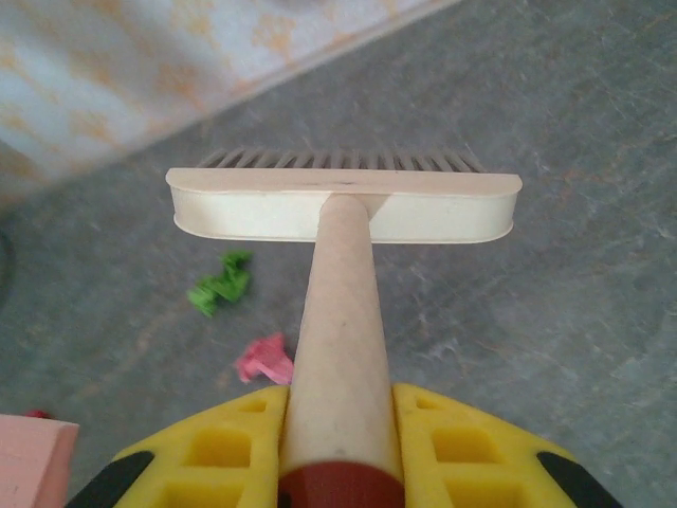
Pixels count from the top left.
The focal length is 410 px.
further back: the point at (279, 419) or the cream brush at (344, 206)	the cream brush at (344, 206)
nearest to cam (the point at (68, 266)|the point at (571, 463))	the point at (571, 463)
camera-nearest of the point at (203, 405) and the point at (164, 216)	the point at (203, 405)
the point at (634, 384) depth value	28 centimeters
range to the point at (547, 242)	34 centimeters
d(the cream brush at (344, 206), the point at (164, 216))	40 centimeters
